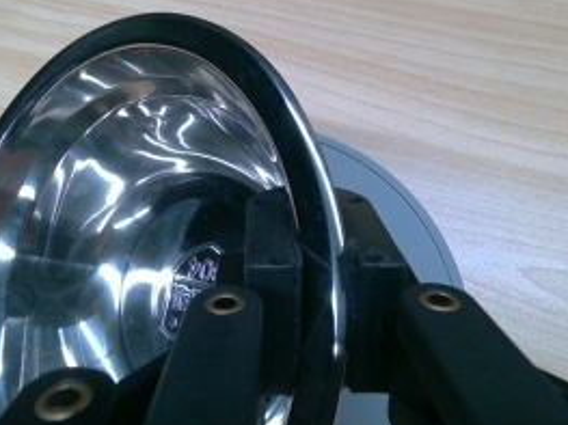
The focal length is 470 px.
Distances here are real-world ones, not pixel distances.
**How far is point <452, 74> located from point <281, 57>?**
around 75 mm

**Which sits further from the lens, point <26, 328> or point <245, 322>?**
point <26, 328>

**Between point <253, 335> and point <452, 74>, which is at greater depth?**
point <452, 74>

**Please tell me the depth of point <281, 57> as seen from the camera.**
around 212 mm

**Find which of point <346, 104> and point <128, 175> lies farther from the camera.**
point <346, 104>

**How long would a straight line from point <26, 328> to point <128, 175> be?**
around 60 mm

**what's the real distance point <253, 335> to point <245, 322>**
around 3 mm

